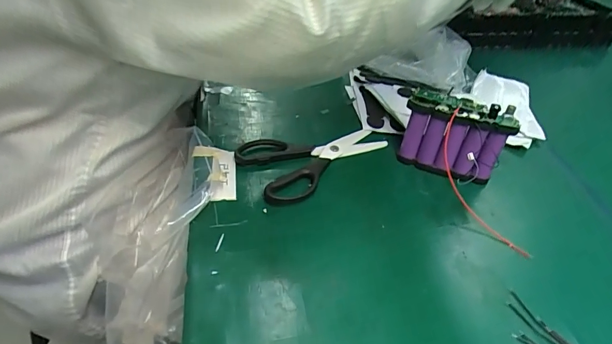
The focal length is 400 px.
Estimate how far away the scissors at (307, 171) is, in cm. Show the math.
Opposite edges: (234, 159), (387, 144)
Actual size across the line of sight ≈ 18.5 cm
Size in the image = √((387 − 234)² + (159 − 144)²) = 154 px
Distance from the camera = focal length × actual size / size in the image = 400 × 18.5 / 154 = 48.1 cm
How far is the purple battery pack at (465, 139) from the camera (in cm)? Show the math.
Opposite edges: (407, 106), (519, 129)
Actual size across the line of sight ≈ 13.1 cm
Size in the image = √((519 − 407)² + (129 − 106)²) = 114 px
Distance from the camera = focal length × actual size / size in the image = 400 × 13.1 / 114 = 46.0 cm
